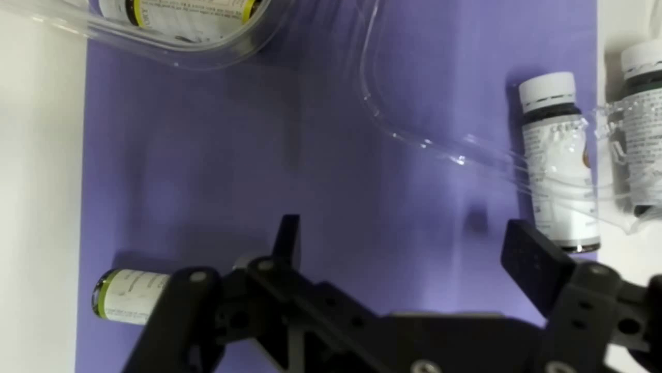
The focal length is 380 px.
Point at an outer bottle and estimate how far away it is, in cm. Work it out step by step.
Location: (642, 56)
Edge pixels: (641, 43), (641, 214)
Span in the image = 214 - 43 = 171 px
True span: about 7.8 cm
Depth = focal length * true span / span in the image = 380 * 7.8 / 171 = 17.3 cm
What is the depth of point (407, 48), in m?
0.19
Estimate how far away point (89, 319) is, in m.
0.20
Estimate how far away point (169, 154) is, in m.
0.20
